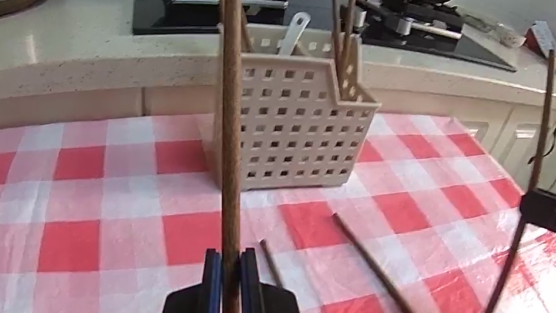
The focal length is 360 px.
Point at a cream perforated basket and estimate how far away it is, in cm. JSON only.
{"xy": [302, 136], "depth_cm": 33.2}
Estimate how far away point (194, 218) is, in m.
0.334
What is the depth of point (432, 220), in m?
0.362
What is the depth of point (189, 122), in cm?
45.4
